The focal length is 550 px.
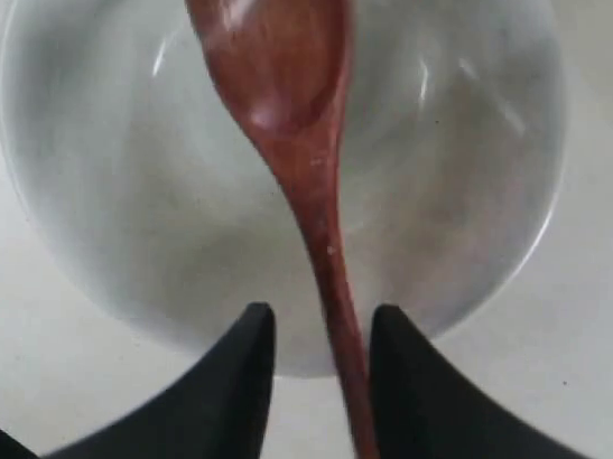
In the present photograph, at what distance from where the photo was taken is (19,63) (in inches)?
4.71

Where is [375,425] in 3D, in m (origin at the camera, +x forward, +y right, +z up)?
(0.113, 0.014, -0.039)

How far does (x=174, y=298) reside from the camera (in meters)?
0.161

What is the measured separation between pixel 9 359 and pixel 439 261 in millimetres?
183

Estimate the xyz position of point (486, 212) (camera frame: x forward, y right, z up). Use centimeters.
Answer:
(14.4, 4.7, 0.5)

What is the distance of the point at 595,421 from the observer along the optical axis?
22.5 cm

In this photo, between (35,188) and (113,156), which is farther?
(113,156)

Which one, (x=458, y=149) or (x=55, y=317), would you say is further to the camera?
(x=55, y=317)

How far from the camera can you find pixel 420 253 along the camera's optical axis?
0.527ft

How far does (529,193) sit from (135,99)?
109 millimetres

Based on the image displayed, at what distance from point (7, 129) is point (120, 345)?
0.120 metres

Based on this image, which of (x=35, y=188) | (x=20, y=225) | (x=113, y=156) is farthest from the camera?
(x=20, y=225)

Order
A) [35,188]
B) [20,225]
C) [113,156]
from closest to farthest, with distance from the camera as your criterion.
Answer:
[35,188]
[113,156]
[20,225]

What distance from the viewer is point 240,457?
0.079 metres

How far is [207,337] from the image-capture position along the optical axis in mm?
160

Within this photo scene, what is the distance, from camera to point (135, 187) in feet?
0.522

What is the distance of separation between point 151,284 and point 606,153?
5.67 inches

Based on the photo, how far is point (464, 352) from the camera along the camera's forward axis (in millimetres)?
214

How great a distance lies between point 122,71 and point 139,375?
0.134 metres

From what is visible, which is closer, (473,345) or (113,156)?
(113,156)

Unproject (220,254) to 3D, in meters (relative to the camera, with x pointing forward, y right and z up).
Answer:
(0.178, -0.028, -0.008)

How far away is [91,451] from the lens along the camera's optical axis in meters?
0.063

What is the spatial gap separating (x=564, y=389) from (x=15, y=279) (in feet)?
0.707
